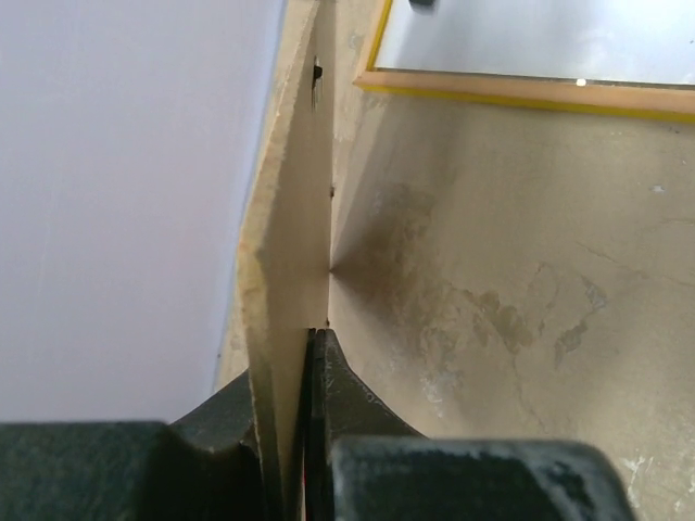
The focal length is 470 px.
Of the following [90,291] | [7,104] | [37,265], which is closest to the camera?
[7,104]

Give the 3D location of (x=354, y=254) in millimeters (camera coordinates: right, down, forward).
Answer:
(7, -6, 515)

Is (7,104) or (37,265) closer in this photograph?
(7,104)

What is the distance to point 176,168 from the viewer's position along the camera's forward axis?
59.5 centimetres

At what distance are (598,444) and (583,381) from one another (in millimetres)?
45

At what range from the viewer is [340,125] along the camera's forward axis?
54.7 cm

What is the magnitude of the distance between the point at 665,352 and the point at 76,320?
58.6 cm

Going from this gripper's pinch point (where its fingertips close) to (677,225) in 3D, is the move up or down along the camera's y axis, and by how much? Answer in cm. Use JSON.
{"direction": "up", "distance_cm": 5.0}

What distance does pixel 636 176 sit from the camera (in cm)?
34.4

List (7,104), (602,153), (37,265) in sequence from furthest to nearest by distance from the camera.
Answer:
(37,265) > (7,104) > (602,153)

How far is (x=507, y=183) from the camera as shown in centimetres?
40.8

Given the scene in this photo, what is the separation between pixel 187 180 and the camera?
0.608 meters

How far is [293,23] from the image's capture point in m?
0.629

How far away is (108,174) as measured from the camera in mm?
537

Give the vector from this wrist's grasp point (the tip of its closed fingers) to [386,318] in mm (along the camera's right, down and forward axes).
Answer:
(52, 33, 333)

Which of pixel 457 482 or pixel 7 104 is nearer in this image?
pixel 457 482

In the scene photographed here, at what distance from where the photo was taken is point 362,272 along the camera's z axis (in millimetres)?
506

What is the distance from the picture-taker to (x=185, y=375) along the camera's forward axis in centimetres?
66.6

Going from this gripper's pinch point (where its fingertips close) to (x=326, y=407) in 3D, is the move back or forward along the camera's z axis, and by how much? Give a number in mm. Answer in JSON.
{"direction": "back", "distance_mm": 61}

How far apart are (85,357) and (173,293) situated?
0.132 m

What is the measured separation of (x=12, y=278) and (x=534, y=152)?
539 mm

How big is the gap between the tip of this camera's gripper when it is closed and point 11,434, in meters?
0.117

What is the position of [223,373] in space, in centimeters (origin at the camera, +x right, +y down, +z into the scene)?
(-18.2, 16.5, 67.1)

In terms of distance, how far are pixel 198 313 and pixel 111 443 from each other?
662 mm

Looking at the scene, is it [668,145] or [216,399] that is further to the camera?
[668,145]

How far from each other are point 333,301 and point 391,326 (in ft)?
0.273

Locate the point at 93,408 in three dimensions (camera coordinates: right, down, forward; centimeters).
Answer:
(-32.6, 19.0, 58.0)
